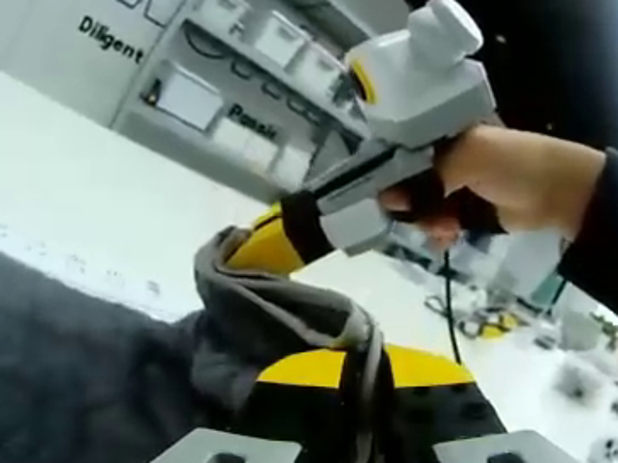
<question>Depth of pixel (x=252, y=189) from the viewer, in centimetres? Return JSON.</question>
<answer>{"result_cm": 286.4}</answer>
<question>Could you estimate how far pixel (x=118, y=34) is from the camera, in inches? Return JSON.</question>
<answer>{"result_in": 75.1}</answer>
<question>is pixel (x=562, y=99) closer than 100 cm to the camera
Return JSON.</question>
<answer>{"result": false}</answer>
